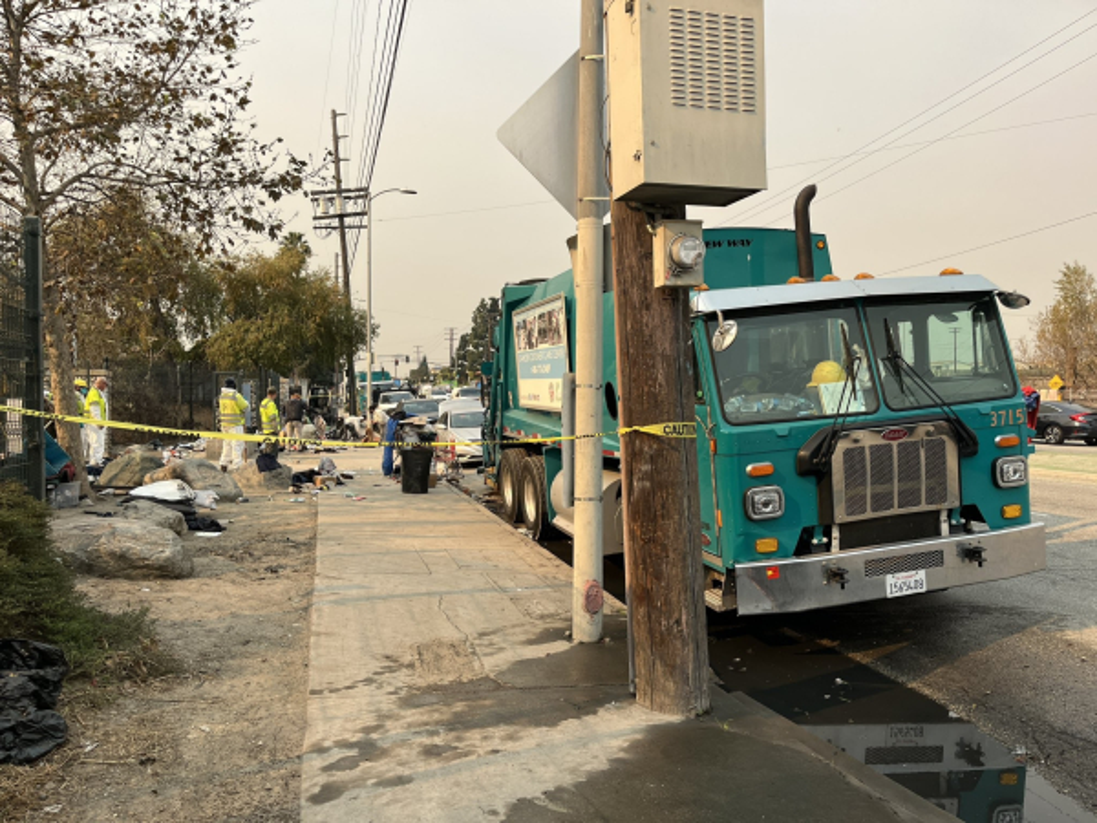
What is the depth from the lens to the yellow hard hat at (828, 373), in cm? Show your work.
Edges: (807, 384), (845, 377)
Real size across the line of sight ≈ 25.2 cm
Size in the image = √((845 - 807)² + (384 - 377)²) = 39 px
Focal length ≈ 940 px
Distance from the camera = focal length × real size / size in the image = 940 × 25.2 / 39 = 607.4 cm
